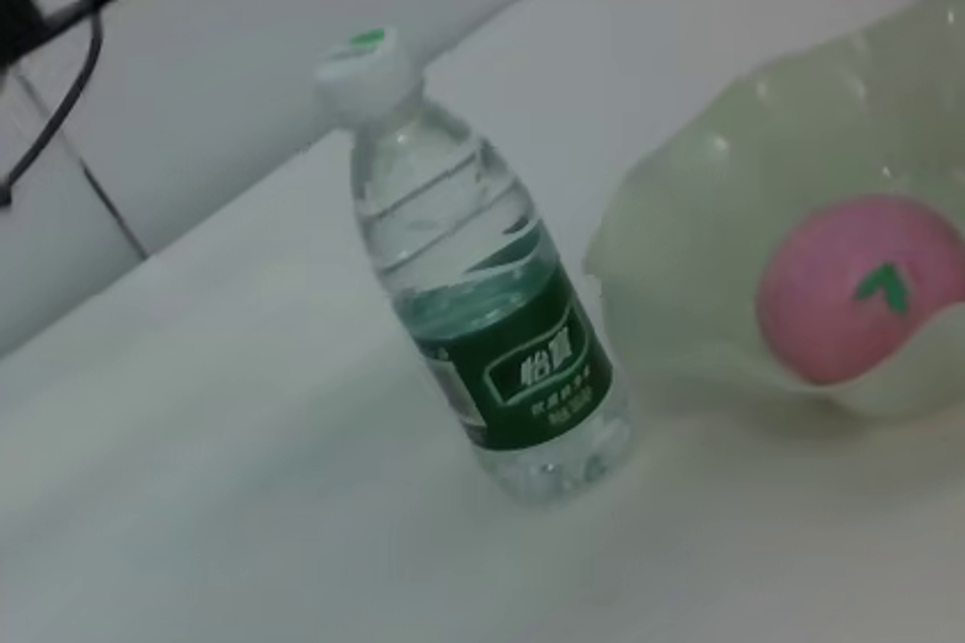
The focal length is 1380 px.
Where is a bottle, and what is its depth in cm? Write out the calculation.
Pixel: (467, 262)
Opposite edges: (351, 41), (584, 485)
Size in the image = sqrt((584 - 351)^2 + (485 - 41)^2) = 501 px
Actual size ≈ 17.8 cm
Distance = focal length * actual size / size in the image = 1380 * 17.8 / 501 = 49.0 cm
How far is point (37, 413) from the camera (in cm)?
79.6
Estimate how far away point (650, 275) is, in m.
0.523
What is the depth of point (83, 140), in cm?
88.6
